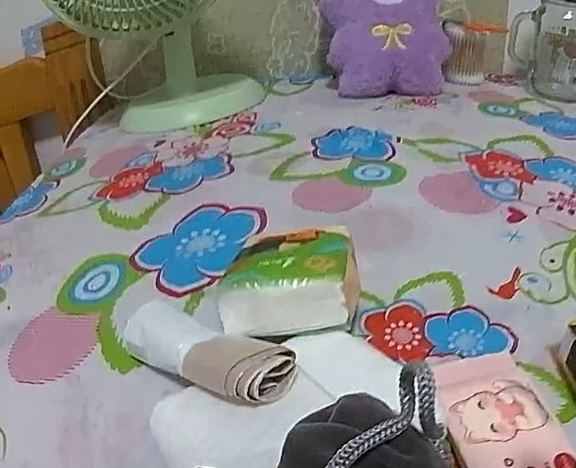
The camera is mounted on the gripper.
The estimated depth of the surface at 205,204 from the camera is 0.354 metres.
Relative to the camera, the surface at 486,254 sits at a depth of 0.265 metres.
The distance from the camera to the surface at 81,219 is 0.368 metres.
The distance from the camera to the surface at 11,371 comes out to 0.232 metres.
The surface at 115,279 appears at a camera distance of 0.289 metres.
